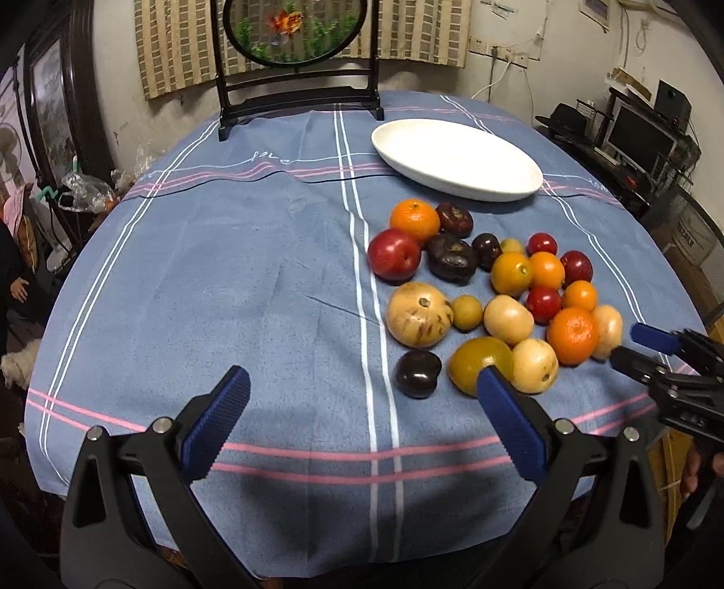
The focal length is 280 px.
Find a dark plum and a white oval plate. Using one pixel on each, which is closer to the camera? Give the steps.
Dark plum: pixel (416, 372), depth ~ 15.5 cm
White oval plate: pixel (457, 158), depth ~ 37.8 cm
Depths: 15.5 < 37.8
Closer: dark plum
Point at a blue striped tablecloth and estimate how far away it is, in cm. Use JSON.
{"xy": [226, 281], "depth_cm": 22.0}
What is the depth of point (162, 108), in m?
0.876
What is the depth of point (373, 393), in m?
0.161
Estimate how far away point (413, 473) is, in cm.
12.0
